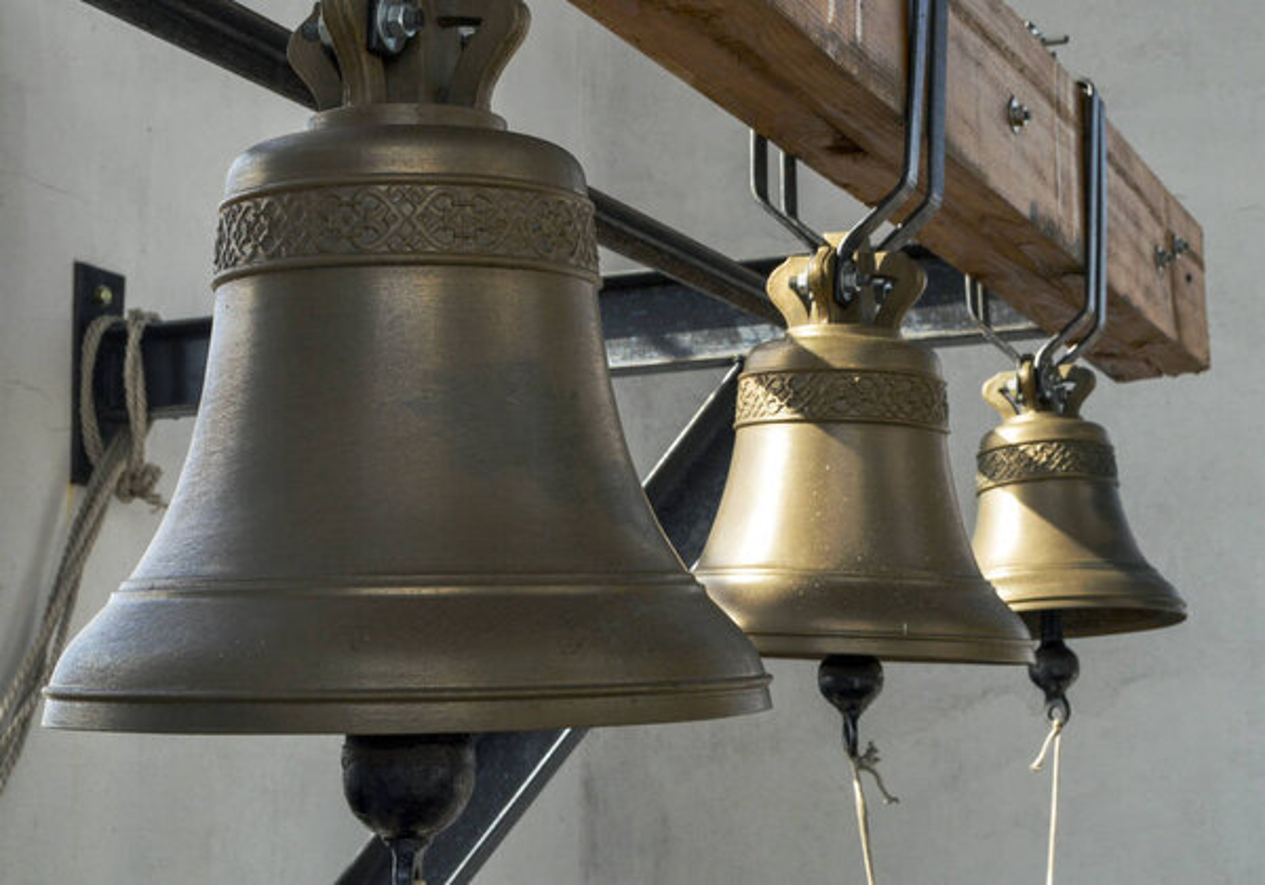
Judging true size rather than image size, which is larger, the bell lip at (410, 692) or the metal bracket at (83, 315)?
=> Larger one: the bell lip.
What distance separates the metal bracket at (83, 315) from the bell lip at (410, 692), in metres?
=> 2.44 meters or so.
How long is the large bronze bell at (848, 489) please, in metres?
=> It's 0.31 meters long.
